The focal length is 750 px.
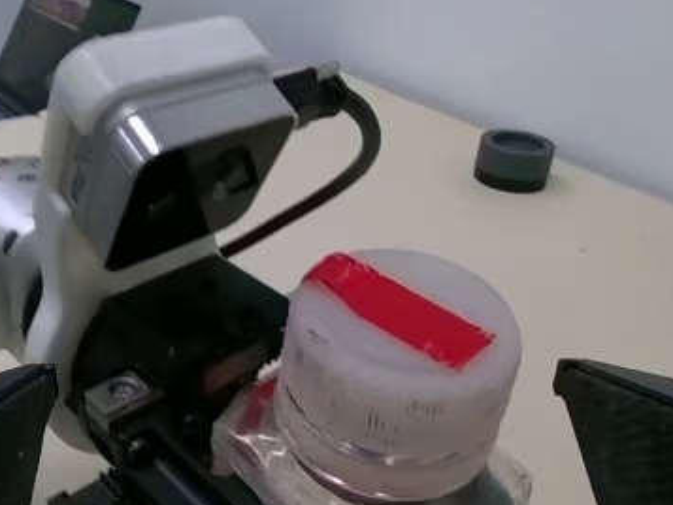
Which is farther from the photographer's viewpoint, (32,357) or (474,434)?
(32,357)

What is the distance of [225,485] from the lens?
151mm

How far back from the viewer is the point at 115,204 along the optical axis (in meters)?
0.15

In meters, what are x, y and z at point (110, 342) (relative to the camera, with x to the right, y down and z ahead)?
(-0.057, 0.022, 0.180)

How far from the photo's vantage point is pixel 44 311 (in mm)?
185

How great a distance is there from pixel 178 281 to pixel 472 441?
94 millimetres

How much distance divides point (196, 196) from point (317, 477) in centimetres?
6.9

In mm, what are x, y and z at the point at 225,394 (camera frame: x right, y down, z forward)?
(-27, 34, 176)

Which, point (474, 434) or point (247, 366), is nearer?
point (474, 434)

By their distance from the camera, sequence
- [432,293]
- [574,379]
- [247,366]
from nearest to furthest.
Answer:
[574,379], [432,293], [247,366]

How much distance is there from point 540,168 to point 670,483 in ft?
2.08

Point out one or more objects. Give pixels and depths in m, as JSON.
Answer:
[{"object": "white cap", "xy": [394, 351], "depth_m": 0.126}]

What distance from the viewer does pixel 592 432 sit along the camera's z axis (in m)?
0.10

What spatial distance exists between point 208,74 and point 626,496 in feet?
0.37

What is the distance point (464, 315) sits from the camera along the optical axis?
0.436 ft

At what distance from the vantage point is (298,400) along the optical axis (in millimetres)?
133

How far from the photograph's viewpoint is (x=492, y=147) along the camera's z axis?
2.255ft

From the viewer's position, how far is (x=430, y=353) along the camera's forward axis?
126 millimetres
